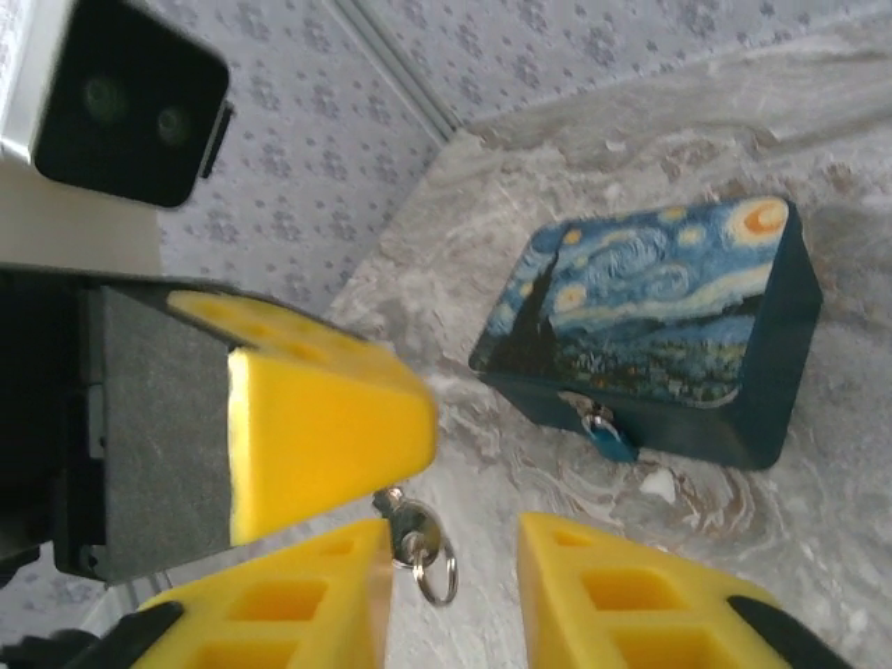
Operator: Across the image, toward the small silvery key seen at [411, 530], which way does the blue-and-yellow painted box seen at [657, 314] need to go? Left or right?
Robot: Left.
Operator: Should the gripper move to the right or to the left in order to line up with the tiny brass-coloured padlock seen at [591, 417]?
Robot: Right.
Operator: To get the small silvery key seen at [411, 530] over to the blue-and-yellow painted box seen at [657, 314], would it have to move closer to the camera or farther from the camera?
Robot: Farther.
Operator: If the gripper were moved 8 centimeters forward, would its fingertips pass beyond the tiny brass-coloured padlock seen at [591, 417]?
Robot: No.
